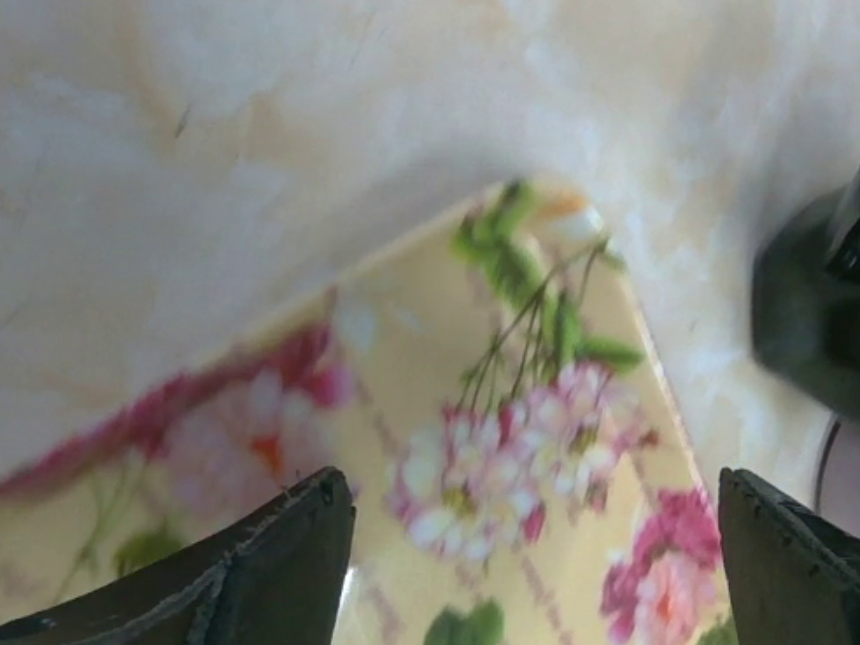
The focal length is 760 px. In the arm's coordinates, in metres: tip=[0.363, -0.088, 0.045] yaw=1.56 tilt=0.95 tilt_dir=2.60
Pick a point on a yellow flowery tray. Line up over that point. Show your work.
Yellow flowery tray: at (456, 377)
Going straight down, the gripper lands at: (463, 467)
Offset right in the image ≈ -0.001 m
Offset up in the image ≈ 0.020 m
Image right, in the arm's axes = (cos(yaw), sin(yaw)) = (cos(1.56), sin(1.56)) = (0.011, 1.000)
Image up, in the arm's axes = (-sin(yaw), cos(yaw)) = (-1.000, 0.011)
Move = offset right * image right + offset up * image up = -0.001 * (0.011, 1.000) + 0.020 * (-1.000, 0.011) = (-0.020, -0.001) m
Goal = tip + move = (0.363, -0.088) + (-0.020, -0.001) = (0.343, -0.089) m
Distance to move = sqrt((-0.020)^2 + (-0.001)^2) = 0.02002 m
Lined up before the move (within 0.02 m)? 0.02002 >= 0.02, so no
